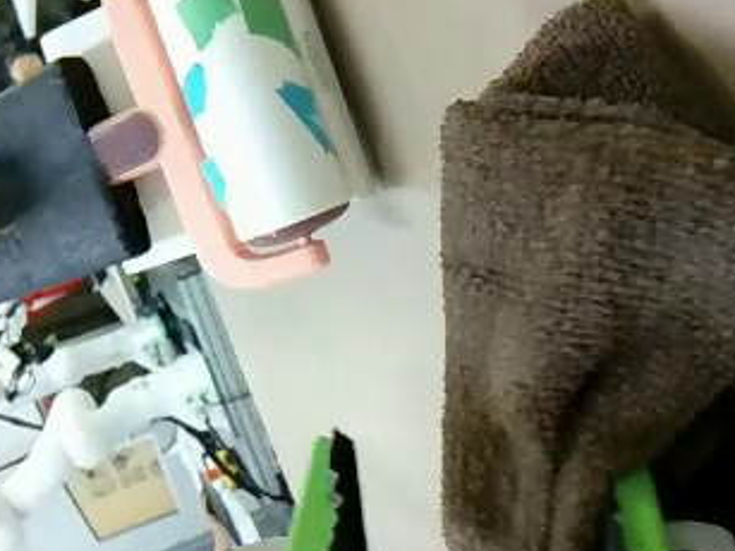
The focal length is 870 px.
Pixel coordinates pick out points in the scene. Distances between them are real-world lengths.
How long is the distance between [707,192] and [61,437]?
203.9 cm

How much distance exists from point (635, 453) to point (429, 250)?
0.573ft

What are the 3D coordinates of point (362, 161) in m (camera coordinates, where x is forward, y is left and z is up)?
(0.314, 0.001, 0.041)

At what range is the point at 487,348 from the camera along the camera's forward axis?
152 mm

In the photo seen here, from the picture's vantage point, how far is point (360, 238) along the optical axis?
1.193ft

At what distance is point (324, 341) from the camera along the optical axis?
47.7cm

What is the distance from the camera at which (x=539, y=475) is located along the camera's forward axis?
0.461 feet

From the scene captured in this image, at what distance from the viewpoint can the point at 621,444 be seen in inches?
5.27

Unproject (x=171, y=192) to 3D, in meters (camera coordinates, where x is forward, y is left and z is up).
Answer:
(0.312, 0.071, 0.030)

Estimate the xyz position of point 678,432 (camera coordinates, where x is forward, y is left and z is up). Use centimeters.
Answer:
(13.7, -5.1, -2.6)

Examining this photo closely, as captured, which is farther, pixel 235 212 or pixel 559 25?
pixel 235 212

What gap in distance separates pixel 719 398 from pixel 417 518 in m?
0.32

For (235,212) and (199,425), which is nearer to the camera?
(235,212)

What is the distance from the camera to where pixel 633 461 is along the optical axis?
0.13 m

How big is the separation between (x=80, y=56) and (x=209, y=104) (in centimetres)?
7.1

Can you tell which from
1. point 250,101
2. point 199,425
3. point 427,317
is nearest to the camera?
point 250,101

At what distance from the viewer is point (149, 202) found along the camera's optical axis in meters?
0.32

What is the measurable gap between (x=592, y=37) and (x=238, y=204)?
0.523 feet

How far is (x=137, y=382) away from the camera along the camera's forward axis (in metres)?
2.05

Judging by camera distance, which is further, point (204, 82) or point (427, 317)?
point (427, 317)

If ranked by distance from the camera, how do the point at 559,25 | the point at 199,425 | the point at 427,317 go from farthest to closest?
the point at 199,425 → the point at 427,317 → the point at 559,25

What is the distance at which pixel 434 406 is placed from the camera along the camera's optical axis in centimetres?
36.0

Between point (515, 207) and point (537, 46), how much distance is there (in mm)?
42
